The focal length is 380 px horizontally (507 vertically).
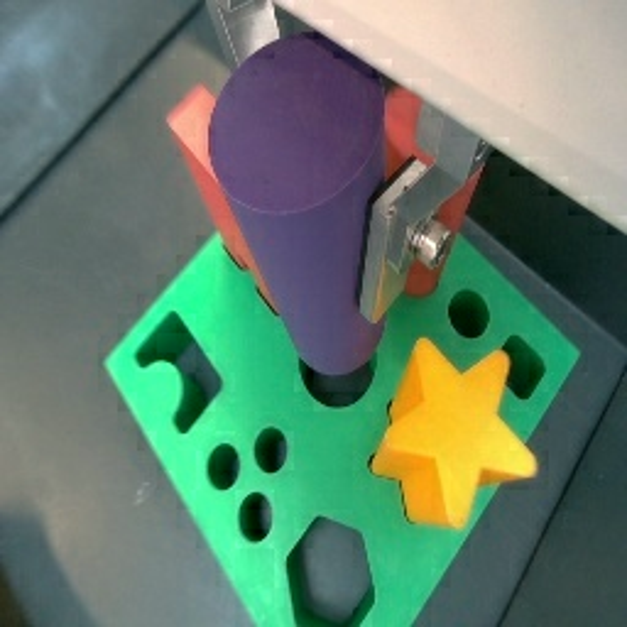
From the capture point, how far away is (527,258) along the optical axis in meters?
0.31

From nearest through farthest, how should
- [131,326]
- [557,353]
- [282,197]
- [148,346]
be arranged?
[282,197]
[557,353]
[148,346]
[131,326]

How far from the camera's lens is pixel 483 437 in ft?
0.46

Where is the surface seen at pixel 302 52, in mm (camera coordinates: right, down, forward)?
(-1, -57, 110)

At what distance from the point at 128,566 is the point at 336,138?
0.29 m

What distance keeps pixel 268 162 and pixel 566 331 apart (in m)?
0.29

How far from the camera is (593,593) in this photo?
0.22 m

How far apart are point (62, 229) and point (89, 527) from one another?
8.44 inches

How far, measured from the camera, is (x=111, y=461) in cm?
30.4

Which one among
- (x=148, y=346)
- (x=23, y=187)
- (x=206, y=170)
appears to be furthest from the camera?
(x=23, y=187)

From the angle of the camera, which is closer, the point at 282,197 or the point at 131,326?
the point at 282,197

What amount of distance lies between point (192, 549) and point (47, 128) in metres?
0.34

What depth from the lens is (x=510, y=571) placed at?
25.6cm

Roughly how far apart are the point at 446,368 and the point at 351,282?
0.05m

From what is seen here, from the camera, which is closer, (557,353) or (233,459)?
(557,353)

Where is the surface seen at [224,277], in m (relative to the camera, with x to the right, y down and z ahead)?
(-0.061, -0.020, 0.283)

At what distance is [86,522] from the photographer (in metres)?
0.29

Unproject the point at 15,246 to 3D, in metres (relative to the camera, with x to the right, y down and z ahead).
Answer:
(-0.285, -0.049, 0.371)

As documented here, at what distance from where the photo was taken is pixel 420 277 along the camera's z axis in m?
0.24

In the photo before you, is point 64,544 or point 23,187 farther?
point 23,187

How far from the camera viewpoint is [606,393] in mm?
280

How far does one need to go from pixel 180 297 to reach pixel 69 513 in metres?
0.16

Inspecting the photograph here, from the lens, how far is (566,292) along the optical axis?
0.983 ft
